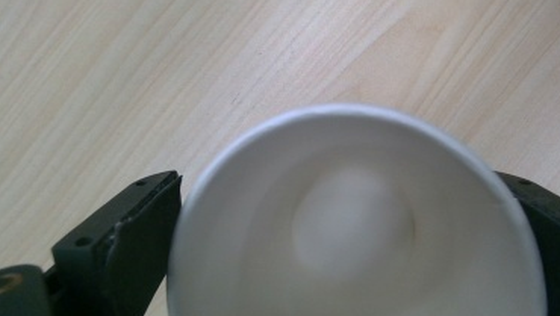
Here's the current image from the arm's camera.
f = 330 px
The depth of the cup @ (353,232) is 5 in.
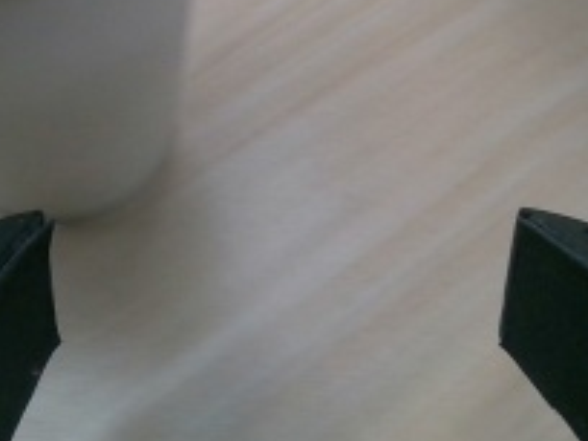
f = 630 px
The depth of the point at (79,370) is 6 in.
